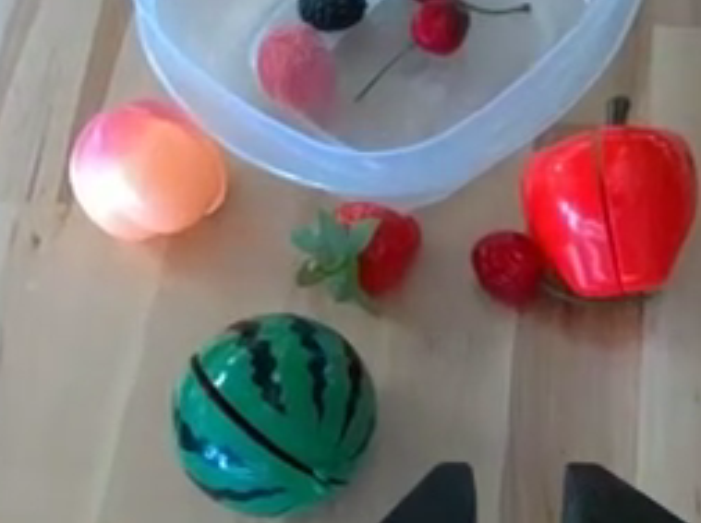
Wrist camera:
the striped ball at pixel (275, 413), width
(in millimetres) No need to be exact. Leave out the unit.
59
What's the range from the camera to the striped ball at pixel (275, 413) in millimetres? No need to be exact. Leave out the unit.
251
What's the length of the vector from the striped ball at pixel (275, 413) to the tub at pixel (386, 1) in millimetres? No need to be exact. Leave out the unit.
207
